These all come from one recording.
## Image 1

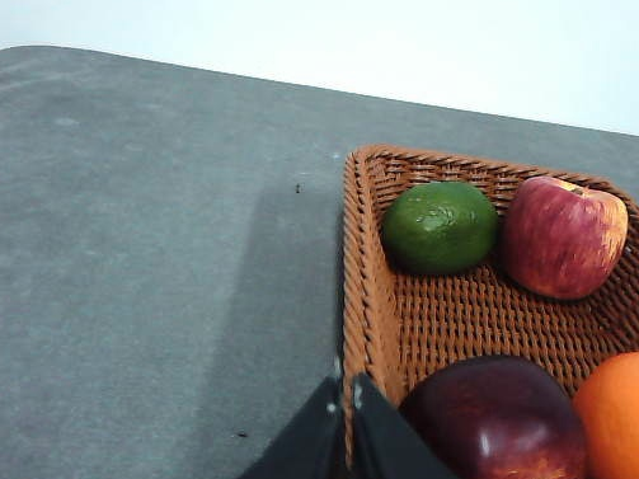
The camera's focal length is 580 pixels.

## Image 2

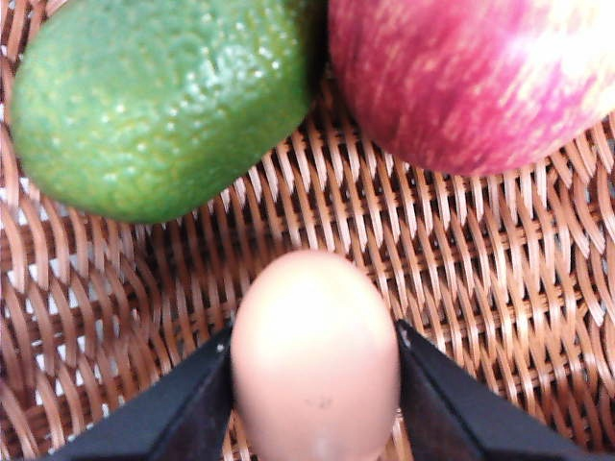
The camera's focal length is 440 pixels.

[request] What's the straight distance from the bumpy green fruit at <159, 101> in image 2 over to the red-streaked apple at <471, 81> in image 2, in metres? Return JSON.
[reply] {"result_m": 0.058}
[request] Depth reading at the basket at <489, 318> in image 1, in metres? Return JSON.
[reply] {"result_m": 0.334}
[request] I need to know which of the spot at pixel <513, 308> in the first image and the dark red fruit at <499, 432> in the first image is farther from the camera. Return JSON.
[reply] {"result": "spot at pixel <513, 308> in the first image"}
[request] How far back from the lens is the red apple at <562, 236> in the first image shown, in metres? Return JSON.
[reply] {"result_m": 0.324}
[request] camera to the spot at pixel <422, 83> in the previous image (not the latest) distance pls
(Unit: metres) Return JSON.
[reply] {"result_m": 0.713}
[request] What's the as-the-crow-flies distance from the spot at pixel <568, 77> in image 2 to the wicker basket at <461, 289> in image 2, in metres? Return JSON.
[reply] {"result_m": 0.078}
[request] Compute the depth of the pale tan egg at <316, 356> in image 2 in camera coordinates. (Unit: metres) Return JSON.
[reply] {"result_m": 0.098}
